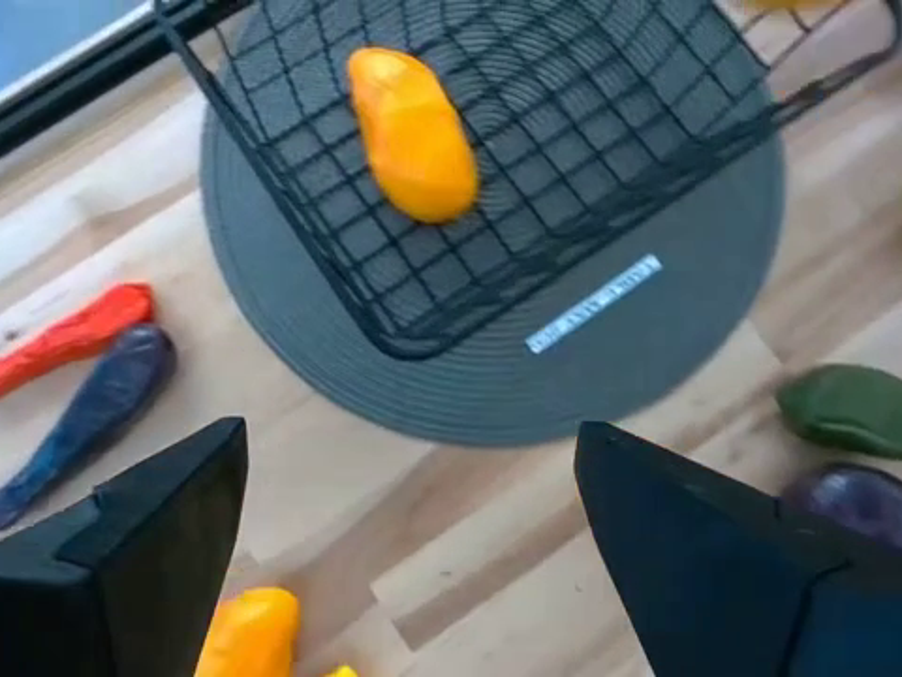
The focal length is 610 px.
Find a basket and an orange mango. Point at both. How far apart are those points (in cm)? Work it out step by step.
Basket: pixel (609, 93), depth ≈ 39.7 cm
Orange mango: pixel (412, 130), depth ≈ 34.6 cm
Difference in the image plane ≈ 14.0 cm
Depth difference = 39.7 − 34.6 = 5.1 cm
Total distance = √(difference in the image plane² + depth difference²) = √(14.0² + 5.1²) = 14.9 cm
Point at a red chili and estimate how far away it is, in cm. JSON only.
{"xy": [83, 335], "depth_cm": 35.9}
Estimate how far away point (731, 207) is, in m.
0.38
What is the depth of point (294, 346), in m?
0.38
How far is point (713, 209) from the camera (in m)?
0.38
